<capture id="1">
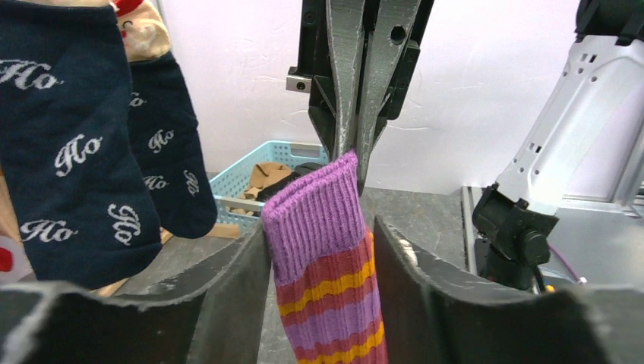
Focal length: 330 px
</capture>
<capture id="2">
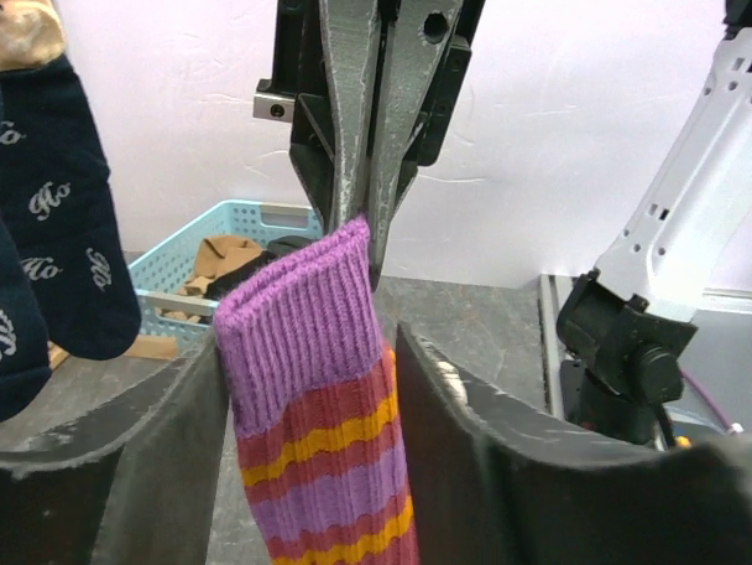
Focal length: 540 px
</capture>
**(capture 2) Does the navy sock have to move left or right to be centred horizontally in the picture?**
right

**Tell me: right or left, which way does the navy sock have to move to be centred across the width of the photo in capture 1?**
right

